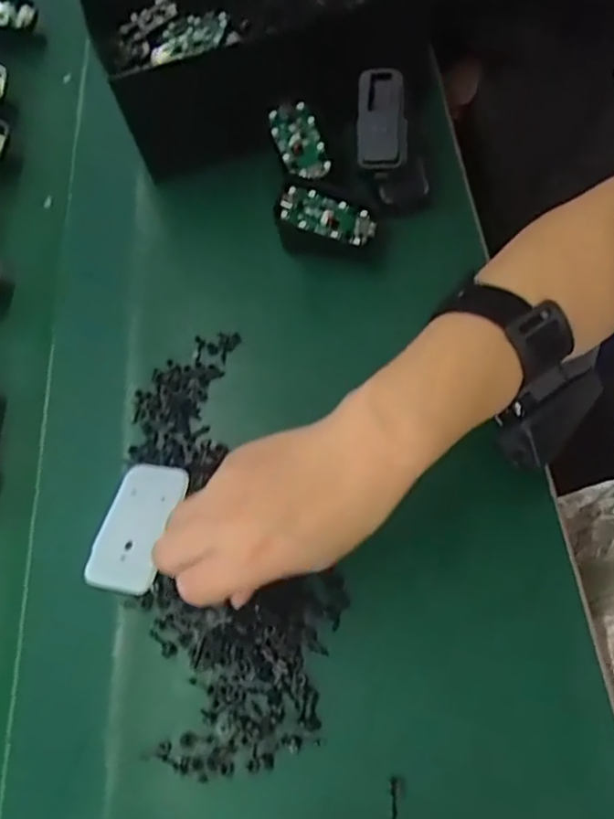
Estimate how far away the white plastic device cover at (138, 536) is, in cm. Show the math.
Endpoints: (159, 465), (112, 591)
Real span: about 7.4 cm
Span in the image = sqrt((159 - 112)^2 + (591 - 465)^2) = 134 px
Focal length: about 650 px
Depth = focal length * real span / span in the image = 650 * 7.4 / 134 = 35.9 cm
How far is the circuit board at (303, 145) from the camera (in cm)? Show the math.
Endpoints: (284, 103), (313, 180)
Real span: about 6.1 cm
Span in the image = sqrt((313 - 284)^2 + (180 - 103)^2) = 82 px
Depth = focal length * real span / span in the image = 650 * 6.1 / 82 = 48.4 cm
